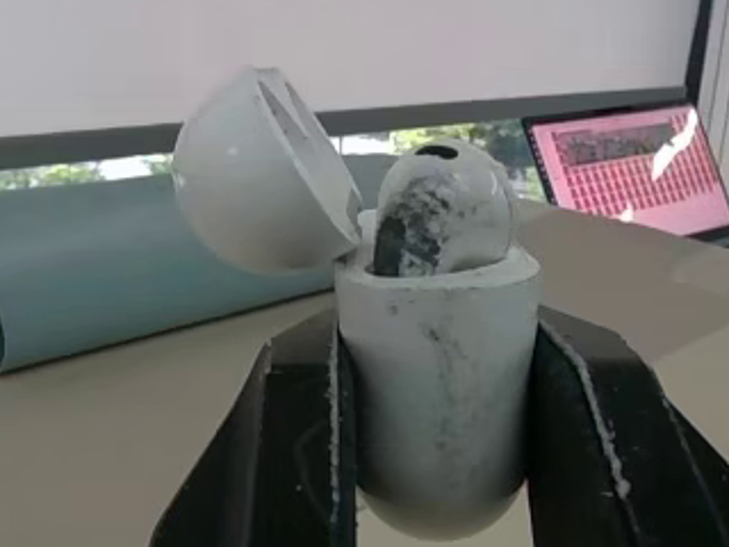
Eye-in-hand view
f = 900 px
> Depth estimate for point (263, 254), please. Use inches. Number only.
3.4
> For this image, determine the depth of point (625, 356). Use inches. Number only.
3.2
> I'd like the distance from the camera to point (308, 441). Use inches. Number only.
2.7
> Between point (308, 441) and point (543, 343), how far is it, in inches? Number only.
1.1
> How much further from the lens than point (71, 329) is point (566, 137), in inches? Number only.
25.9
